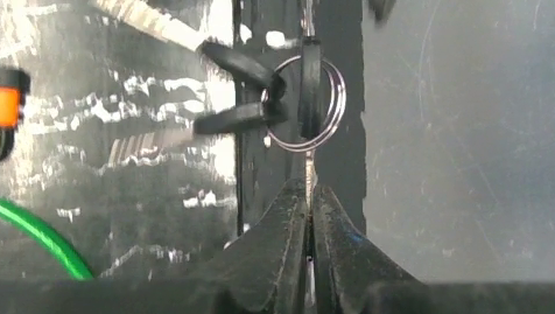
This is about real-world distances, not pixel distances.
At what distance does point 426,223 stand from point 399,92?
132 mm

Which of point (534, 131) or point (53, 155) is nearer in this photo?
point (53, 155)

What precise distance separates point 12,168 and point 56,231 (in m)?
0.057

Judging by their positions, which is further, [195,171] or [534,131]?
[534,131]

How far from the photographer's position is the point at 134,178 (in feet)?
1.365

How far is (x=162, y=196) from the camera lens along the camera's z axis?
1.385ft

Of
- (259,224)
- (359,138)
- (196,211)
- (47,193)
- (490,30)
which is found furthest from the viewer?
(490,30)

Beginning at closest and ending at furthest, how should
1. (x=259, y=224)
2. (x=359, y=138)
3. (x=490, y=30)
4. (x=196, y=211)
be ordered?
(x=259, y=224) → (x=196, y=211) → (x=359, y=138) → (x=490, y=30)

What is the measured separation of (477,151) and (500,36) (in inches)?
5.00

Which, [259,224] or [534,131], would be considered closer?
[259,224]

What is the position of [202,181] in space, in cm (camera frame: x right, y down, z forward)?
(-6.2, 2.0, 43.1)

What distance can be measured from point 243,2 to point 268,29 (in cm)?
3.2

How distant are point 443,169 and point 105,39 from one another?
335mm

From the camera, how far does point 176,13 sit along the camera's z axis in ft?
1.390

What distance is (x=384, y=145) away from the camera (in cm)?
47.9

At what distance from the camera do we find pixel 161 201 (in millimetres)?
422

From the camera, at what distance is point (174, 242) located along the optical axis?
0.425 m

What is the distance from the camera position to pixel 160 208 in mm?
422

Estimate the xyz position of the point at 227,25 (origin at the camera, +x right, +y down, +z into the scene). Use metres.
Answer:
(-0.042, -0.114, 0.436)

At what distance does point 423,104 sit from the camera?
1.613ft

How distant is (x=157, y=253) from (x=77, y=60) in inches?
6.54

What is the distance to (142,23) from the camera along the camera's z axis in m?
0.416

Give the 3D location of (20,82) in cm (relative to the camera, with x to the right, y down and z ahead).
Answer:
(-19.3, -5.7, 39.1)
